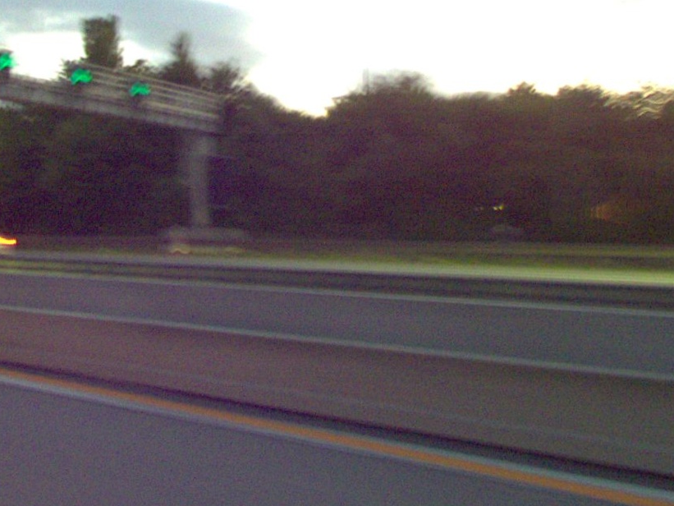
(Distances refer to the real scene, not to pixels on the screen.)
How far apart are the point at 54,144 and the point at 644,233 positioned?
99.9 feet

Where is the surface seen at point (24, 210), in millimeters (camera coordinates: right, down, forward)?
(-19690, -2543, 49267)

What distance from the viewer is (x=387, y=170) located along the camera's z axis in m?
37.1

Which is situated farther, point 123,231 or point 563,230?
point 123,231

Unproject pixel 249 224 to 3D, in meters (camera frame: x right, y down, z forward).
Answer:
(-4.24, -1.31, 39.50)

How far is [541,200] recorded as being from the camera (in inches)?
1282

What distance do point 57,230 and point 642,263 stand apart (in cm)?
3216

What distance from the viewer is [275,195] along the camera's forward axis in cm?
4035

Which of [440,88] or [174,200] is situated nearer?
[440,88]

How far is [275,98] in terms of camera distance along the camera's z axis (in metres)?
45.9

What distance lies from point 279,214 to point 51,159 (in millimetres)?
15388

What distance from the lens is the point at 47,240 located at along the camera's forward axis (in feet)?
155

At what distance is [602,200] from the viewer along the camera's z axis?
1258 inches

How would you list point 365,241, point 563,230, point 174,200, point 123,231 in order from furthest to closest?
1. point 123,231
2. point 174,200
3. point 365,241
4. point 563,230

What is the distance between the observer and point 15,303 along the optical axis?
345 inches

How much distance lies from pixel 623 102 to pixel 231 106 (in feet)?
69.3

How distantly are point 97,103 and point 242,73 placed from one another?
15.9 metres

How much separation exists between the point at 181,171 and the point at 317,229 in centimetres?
764

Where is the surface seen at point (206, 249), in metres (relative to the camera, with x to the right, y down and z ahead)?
(-5.84, -0.15, 36.16)

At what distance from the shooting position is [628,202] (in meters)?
31.6

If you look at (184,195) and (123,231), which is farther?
(123,231)

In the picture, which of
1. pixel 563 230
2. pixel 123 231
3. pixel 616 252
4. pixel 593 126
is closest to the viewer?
pixel 616 252

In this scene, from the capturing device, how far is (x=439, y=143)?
3570 cm
